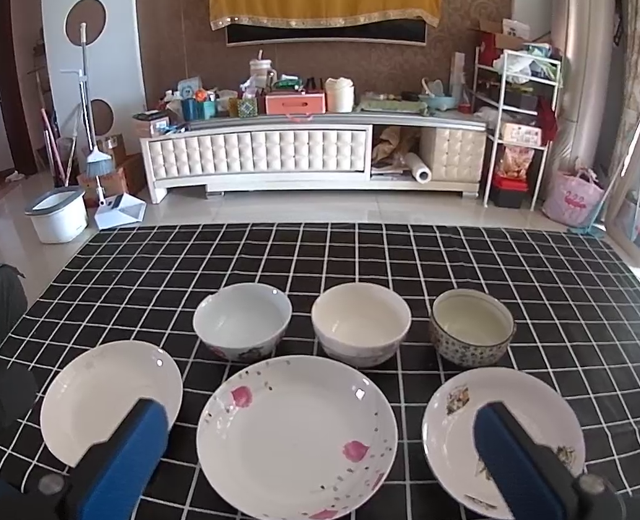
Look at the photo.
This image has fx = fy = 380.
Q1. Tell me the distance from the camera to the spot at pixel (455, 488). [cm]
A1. approx. 27.8 cm

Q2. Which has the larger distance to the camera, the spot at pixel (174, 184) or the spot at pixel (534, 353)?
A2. the spot at pixel (174, 184)

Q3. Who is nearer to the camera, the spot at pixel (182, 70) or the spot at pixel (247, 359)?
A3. the spot at pixel (247, 359)

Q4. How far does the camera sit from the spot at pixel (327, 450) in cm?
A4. approx. 32.9 cm

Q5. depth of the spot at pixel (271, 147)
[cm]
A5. approx. 176.2 cm

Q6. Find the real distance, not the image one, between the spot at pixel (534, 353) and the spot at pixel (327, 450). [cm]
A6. approx. 30.3 cm

